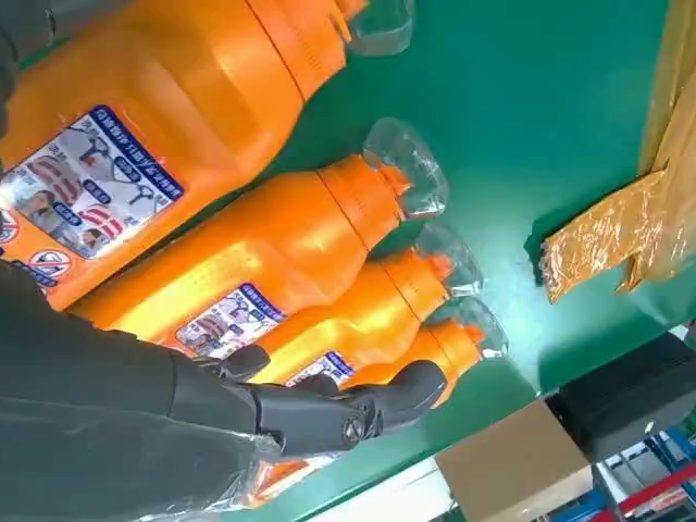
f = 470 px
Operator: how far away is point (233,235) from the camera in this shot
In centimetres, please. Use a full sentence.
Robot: In this image, the depth of point (233,235) is roughly 24.0 centimetres.
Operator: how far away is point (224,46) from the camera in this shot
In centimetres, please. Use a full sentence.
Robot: In this image, the depth of point (224,46) is roughly 16.4 centimetres.
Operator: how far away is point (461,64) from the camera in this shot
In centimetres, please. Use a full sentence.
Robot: In this image, the depth of point (461,64) is roughly 26.4 centimetres.
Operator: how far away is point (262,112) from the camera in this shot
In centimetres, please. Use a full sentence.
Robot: In this image, the depth of point (262,112) is roughly 18.0 centimetres.
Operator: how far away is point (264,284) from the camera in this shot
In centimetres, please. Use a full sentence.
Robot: In this image, the depth of point (264,284) is roughly 25.0 centimetres.
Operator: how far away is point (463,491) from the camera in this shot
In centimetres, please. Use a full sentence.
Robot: In this image, the depth of point (463,491) is roughly 77.5 centimetres.
